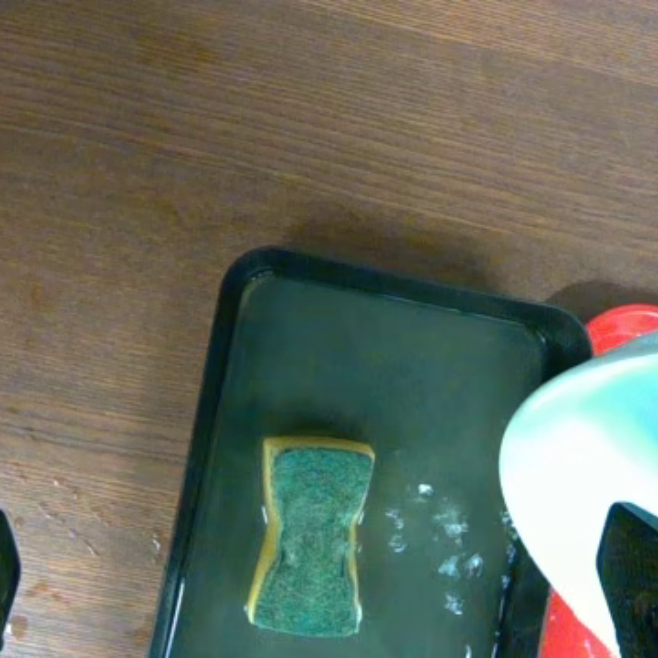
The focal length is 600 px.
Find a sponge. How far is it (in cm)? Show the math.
Location: (317, 468)
Endpoints: (266, 533), (355, 540)
Size in pixels = sqrt((355 - 266)^2 + (540 - 533)^2) = 89 px
Real size ≈ 4.5 cm
Distance from the camera = focal length * real size / size in pixels = 600 * 4.5 / 89 = 30.3 cm
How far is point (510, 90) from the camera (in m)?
0.347
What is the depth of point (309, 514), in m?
0.296
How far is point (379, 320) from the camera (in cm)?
32.9
